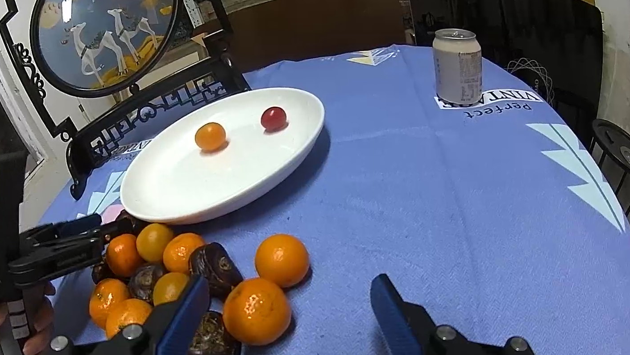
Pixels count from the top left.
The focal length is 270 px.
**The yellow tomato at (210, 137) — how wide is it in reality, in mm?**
The yellow tomato at (210, 137) has a width of 38 millimetres.

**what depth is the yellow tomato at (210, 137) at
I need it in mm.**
The range from the camera to the yellow tomato at (210, 137) is 310 millimetres.

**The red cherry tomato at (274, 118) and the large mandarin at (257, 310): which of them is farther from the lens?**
Measured from the camera, the farther of the red cherry tomato at (274, 118) and the large mandarin at (257, 310) is the red cherry tomato.

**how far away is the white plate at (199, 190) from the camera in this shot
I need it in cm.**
The camera is separated from the white plate at (199, 190) by 28.4 centimetres.

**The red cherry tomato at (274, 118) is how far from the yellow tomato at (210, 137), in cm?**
The 3D distance between the yellow tomato at (210, 137) and the red cherry tomato at (274, 118) comes to 7.8 centimetres.

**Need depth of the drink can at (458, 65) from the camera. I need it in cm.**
The range from the camera to the drink can at (458, 65) is 24.1 centimetres.

